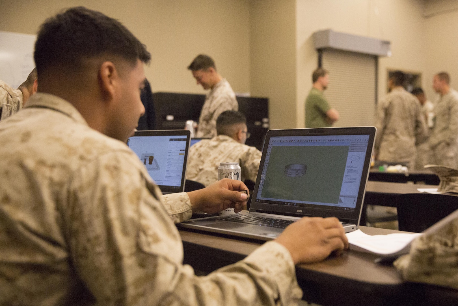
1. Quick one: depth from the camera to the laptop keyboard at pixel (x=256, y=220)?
About 160cm.
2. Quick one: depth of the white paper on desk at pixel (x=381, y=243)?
About 135cm.
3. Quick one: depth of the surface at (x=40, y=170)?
About 106cm.
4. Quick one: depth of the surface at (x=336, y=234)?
About 129cm.
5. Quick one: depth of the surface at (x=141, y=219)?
About 107cm.
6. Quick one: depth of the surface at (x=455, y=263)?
About 114cm.
